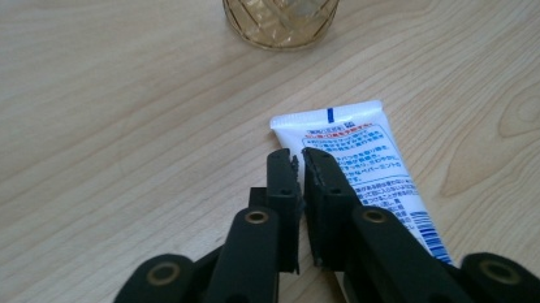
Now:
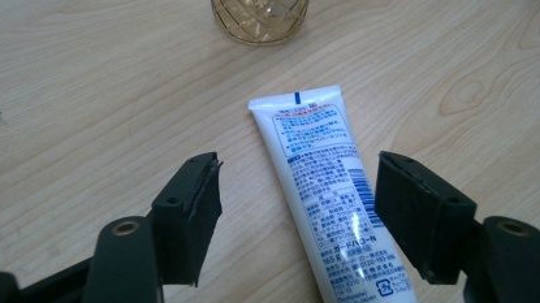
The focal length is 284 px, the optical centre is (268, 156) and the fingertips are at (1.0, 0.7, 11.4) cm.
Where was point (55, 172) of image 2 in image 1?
[18, 208]
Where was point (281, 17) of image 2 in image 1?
[309, 17]
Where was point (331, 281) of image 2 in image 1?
out of view
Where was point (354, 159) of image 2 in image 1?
[415, 197]
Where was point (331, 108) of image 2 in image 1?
[374, 129]
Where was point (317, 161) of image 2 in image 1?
[368, 201]
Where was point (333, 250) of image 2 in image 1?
out of view
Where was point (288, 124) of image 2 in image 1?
[323, 148]
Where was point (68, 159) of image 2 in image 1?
[37, 190]
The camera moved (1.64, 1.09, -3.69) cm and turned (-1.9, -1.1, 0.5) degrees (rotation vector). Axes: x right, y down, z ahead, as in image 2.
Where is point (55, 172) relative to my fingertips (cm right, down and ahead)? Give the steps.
Match in image 1: (18, 208)
Lens distortion: small
Without the rotation = (18, 208) rotated by (1.9, 1.1, -0.5) degrees = (29, 200)
Shift in y = 200 - 172 = 28 px
Pixels from centre = 200 - 156 = 44 px
Depth = (focal length * move down - pixels from centre * move ahead) / shift = (284 * 1.09 - 44 * (-3.69)) / 28 = (309.56 - (-162.36)) / 28 = 471.92 / 28 = 16.9 cm
Right of the camera ≈ -12.9 cm
Down from the camera ≈ 1.0 cm
From the fingertips = (right, down, depth) - fingertips = (-12.9, 1.0, 16.9) - (1.0, 0.7, 11.4) = (-13.9, 0.3, 5.5) cm
Would the fingertips close on that exact spot? no
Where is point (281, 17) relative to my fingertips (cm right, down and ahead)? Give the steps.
Match in image 1: (309, 17)
Lens distortion: small
Without the rotation = (309, 17) rotated by (1.9, 1.1, -0.5) degrees = (314, 4)
Shift in x = 314 - 281 = 33 px
Pixels from centre = 314 - 268 = 46 px
Depth = (focal length * move right - pixels from centre * move ahead) / shift = (284 * 1.64 - 46 * (-3.69)) / 33 = (465.76 - (-169.74)) / 33 = 635.5 / 33 = 19.3 cm
Right of the camera = (x - centre x) * depth / focal length = (281 - 268) * 19.3 / 284 = 0.9 cm
Down from the camera = (y - centre y) * depth / focal length = (17 - 156) * 19.3 / 284 = -9.4 cm
From the fingertips = (right, down, depth) - fingertips = (0.9, -9.4, 19.3) - (1.0, 0.7, 11.4) = (-0.1, -10.1, 7.9) cm
Would the fingertips close on that exact spot? no
